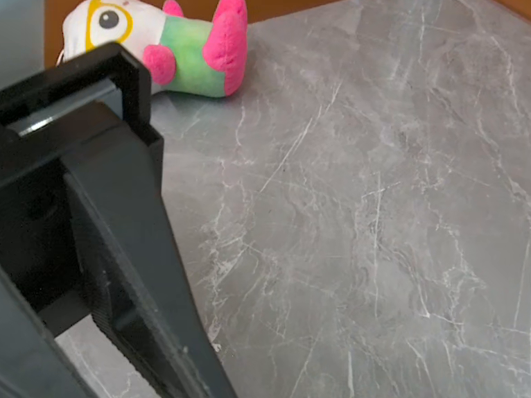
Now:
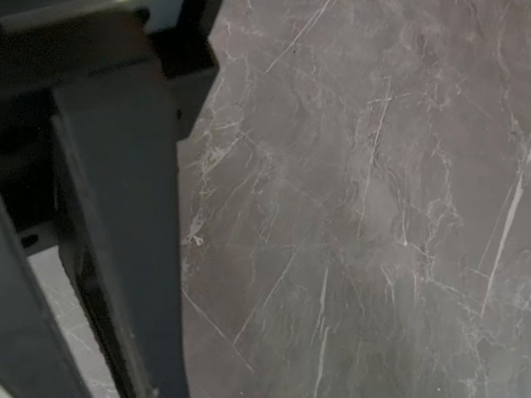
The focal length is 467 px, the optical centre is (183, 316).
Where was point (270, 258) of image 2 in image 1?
[289, 353]
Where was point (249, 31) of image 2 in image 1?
[241, 162]
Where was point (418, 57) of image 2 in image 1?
[403, 151]
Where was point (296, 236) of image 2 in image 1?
[312, 327]
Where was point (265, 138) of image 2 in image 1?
[269, 245]
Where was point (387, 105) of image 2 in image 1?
[381, 195]
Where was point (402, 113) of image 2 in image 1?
[398, 199]
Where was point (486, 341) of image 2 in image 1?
out of view
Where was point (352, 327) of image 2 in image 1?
out of view
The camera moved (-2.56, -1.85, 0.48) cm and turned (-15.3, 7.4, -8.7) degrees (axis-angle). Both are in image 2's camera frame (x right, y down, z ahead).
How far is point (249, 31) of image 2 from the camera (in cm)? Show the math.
Same point in image 1: (241, 162)
Lens distortion: small, but non-square pixels can throw off triangulation
Depth by eye ≈ 38.9 cm
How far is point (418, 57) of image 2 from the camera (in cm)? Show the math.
Same point in image 1: (403, 151)
Lens distortion: small, but non-square pixels can throw off triangulation
Depth by eye ≈ 40.5 cm
